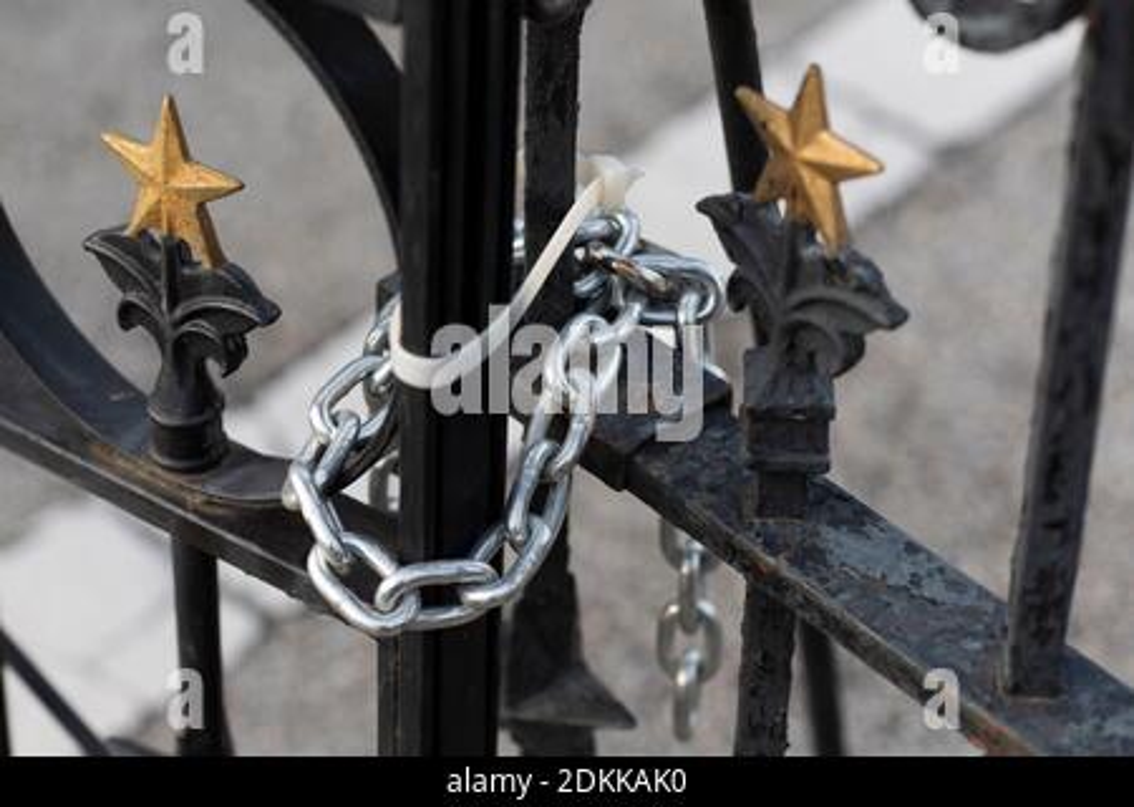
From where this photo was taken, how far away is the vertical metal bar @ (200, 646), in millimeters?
1766 mm.
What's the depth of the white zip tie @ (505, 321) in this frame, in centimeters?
149.9 cm.
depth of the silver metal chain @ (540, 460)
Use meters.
1.507 m.
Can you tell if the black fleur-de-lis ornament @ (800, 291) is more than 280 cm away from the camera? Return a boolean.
False
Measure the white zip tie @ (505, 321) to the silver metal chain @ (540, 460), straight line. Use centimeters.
6.3 cm.
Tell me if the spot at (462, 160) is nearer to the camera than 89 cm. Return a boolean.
False
